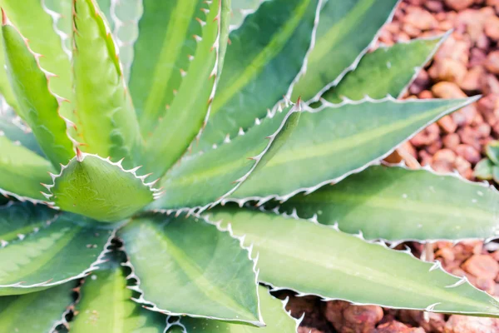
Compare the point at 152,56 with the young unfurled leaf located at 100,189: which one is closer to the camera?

The young unfurled leaf located at 100,189

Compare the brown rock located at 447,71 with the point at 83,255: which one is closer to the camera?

The point at 83,255

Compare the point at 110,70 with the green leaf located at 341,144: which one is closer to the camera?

The point at 110,70

